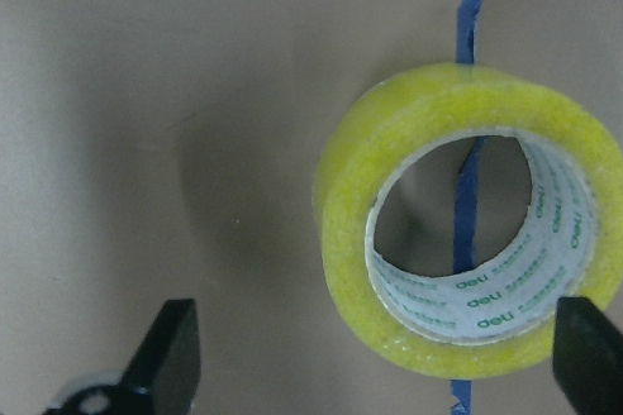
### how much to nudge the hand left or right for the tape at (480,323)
0.044 m right, more or less.

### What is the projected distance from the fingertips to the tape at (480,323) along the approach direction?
I'd say 0.064 m.

